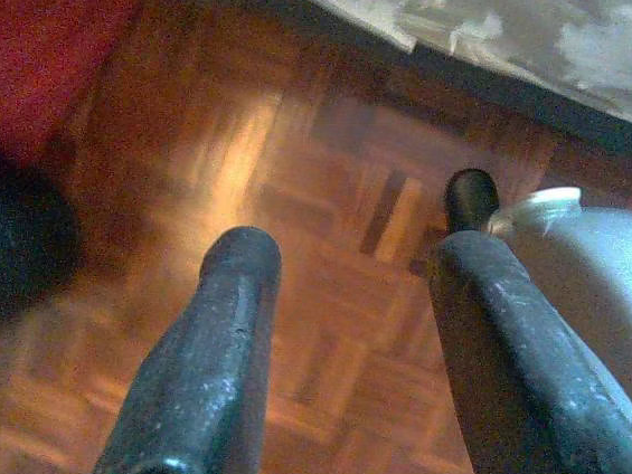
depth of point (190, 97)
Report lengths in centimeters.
It's 61.9 cm away.

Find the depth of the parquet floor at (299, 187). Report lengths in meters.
It's roughly 0.630 m from the lens.

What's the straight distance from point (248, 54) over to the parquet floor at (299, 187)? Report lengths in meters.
About 0.191 m, straight-line.

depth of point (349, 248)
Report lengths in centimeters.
Somewhere near 64.0 cm.

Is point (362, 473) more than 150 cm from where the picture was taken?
No.

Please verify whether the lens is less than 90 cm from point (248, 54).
Yes.

